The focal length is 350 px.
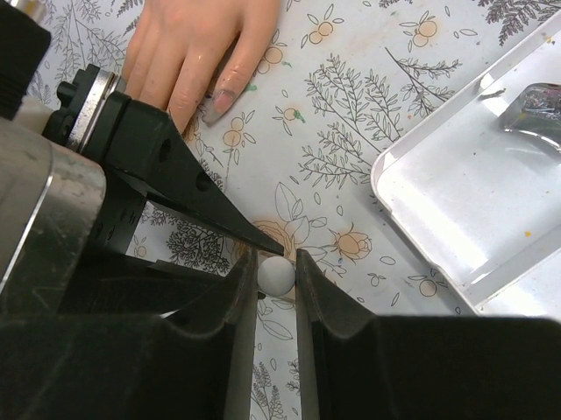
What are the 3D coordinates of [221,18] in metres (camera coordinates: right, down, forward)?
(-0.035, -0.115, 0.201)

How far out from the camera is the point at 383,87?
203mm

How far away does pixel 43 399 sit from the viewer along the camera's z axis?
0.029 m

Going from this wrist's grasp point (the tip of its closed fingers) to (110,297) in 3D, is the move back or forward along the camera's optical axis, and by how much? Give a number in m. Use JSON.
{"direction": "back", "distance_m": 0.046}

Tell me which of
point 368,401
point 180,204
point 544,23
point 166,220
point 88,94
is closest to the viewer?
point 368,401

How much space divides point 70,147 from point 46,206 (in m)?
0.058

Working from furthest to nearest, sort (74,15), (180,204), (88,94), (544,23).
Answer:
(74,15) > (544,23) > (180,204) > (88,94)

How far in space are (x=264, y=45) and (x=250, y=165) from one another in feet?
0.249

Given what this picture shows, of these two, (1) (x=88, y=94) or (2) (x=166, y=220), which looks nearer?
(1) (x=88, y=94)

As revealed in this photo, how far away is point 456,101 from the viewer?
17.9cm

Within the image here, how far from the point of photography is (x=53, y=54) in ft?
0.926

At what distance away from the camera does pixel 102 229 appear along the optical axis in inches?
4.74

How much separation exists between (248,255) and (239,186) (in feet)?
0.324

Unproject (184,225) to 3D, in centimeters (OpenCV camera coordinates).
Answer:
(-6.5, 0.8, 23.4)

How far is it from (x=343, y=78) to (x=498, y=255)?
0.133 metres

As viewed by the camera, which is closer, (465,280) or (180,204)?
(180,204)

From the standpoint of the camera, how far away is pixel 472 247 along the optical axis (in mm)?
181

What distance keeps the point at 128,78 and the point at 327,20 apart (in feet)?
0.451

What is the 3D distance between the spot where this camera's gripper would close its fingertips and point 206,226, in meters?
0.038

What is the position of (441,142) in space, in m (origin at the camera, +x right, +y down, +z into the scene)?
(0.089, -0.040, 0.189)

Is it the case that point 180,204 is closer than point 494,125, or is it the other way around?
point 180,204

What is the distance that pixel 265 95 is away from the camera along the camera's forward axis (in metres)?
0.225

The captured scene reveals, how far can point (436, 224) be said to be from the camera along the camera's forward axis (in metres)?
0.187

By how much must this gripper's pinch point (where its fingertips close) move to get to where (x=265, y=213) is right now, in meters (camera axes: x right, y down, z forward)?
(-0.008, -0.019, 0.069)

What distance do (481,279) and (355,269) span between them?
0.065 m

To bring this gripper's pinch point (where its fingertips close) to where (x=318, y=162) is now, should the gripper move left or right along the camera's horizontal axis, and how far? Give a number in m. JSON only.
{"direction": "right", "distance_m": 0.024}

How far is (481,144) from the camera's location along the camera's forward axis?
0.184 m
